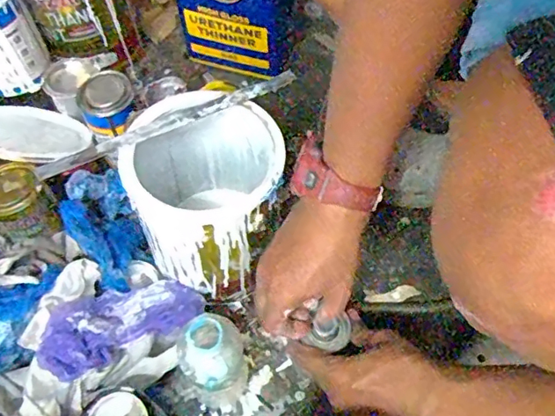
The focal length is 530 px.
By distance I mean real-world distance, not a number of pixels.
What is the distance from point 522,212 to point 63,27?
731 mm

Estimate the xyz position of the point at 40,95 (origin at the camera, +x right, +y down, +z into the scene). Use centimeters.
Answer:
(-33.9, -16.1, 75.9)

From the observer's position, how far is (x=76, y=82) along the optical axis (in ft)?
2.440

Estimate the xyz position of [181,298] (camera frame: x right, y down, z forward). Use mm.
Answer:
(-111, 105, 612)

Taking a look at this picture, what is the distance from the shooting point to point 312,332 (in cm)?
52.8

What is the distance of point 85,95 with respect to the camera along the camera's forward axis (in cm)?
65.9

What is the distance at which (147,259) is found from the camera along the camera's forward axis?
68.0cm

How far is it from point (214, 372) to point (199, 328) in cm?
4.7

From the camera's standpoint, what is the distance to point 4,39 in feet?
2.234

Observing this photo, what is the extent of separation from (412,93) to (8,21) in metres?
0.546

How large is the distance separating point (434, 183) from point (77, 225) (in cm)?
45.3

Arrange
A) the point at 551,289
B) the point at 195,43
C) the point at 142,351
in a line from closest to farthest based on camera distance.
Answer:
the point at 551,289
the point at 142,351
the point at 195,43

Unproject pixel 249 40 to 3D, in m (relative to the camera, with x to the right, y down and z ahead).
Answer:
(-0.042, -0.249, 0.784)

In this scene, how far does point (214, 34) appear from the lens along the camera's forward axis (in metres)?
0.795

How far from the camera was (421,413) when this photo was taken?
44.8cm

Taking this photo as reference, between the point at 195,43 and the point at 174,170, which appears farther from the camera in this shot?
the point at 195,43

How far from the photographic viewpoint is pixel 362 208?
433 mm

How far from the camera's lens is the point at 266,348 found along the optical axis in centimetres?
63.3

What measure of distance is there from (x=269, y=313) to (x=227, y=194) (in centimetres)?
28.7

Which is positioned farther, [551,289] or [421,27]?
[421,27]

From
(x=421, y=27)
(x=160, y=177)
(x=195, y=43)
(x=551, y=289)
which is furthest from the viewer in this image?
(x=195, y=43)

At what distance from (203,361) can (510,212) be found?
0.320 m

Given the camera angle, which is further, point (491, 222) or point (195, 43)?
point (195, 43)
